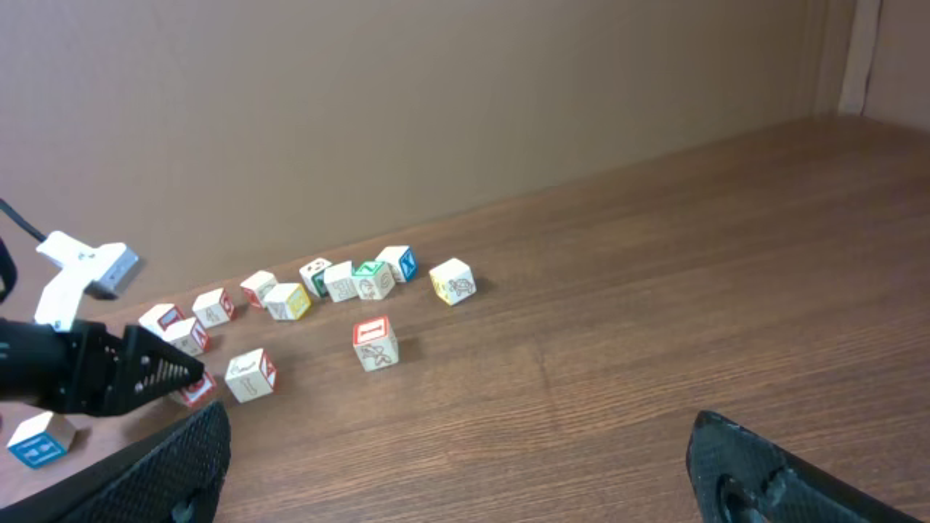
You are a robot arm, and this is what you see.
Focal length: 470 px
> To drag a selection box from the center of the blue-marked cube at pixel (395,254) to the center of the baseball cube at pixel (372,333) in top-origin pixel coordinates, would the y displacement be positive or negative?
positive
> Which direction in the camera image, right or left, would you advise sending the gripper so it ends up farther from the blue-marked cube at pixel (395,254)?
right
